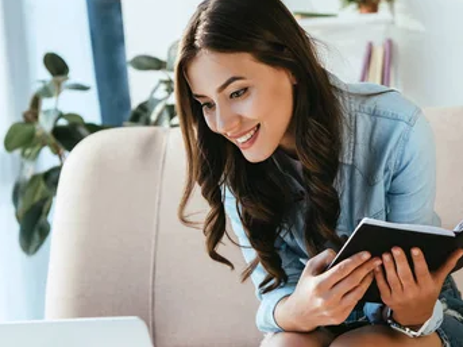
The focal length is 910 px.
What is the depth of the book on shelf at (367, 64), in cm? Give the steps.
Opposite edges: (370, 41), (362, 82)
Actual span: about 15.7 cm
Span in pixels = sqrt((370 - 362)^2 + (82 - 41)^2) = 42 px
Distance from the camera = focal length * actual span / span in pixels = 910 * 15.7 / 42 = 340.2 cm
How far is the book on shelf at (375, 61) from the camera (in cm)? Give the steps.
Opposite edges: (380, 43), (373, 83)
Actual span: about 15.3 cm
Span in pixels = sqrt((380 - 373)^2 + (83 - 43)^2) = 41 px
Distance from the camera = focal length * actual span / span in pixels = 910 * 15.3 / 41 = 339.6 cm
